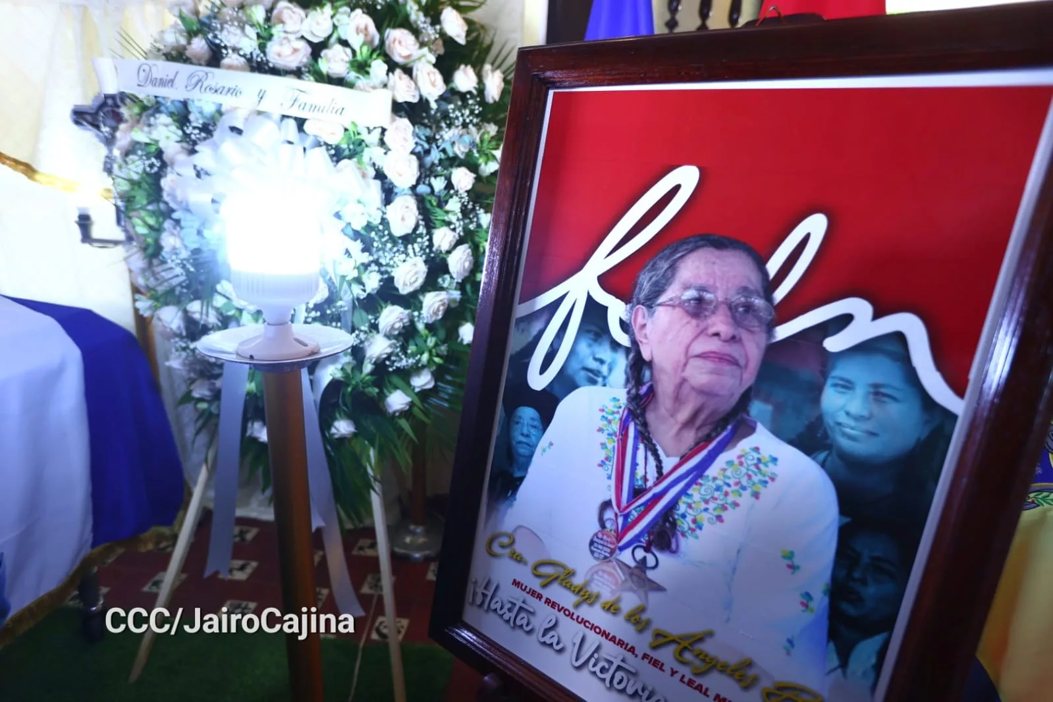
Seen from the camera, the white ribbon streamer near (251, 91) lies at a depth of 1.40 m.
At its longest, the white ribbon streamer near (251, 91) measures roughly 0.58 m.
